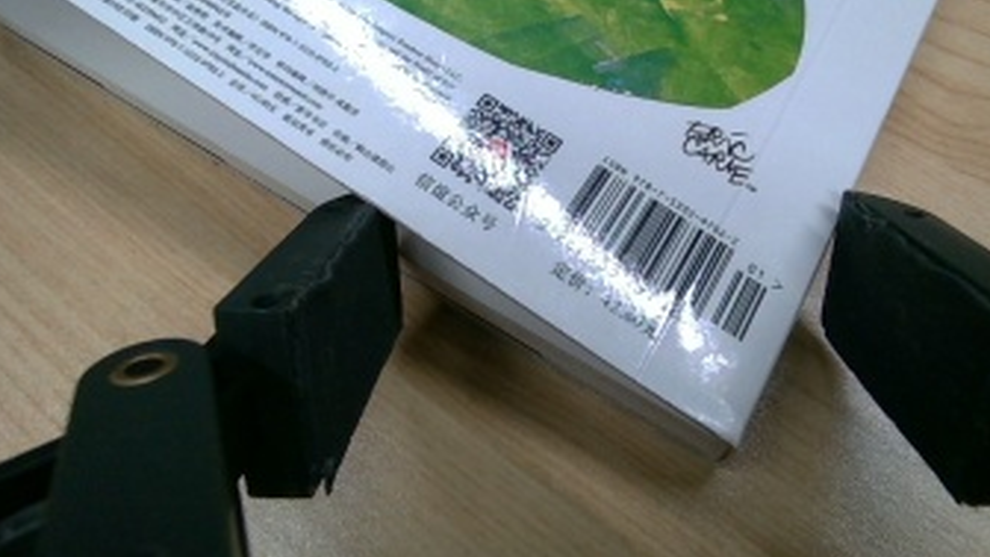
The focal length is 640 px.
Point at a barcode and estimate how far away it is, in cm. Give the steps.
Pixel: (676, 254)
Opposite edges: (578, 191), (757, 310)
Span in the image = sqrt((757 - 578)^2 + (310 - 191)^2) = 215 px
True span: about 3.2 cm
Distance from the camera = focal length * true span / span in the image = 640 * 3.2 / 215 = 9.5 cm
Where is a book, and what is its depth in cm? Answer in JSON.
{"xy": [570, 51], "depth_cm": 9.7}
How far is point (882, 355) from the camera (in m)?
0.078
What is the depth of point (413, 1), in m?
0.101
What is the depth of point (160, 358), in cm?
6.2
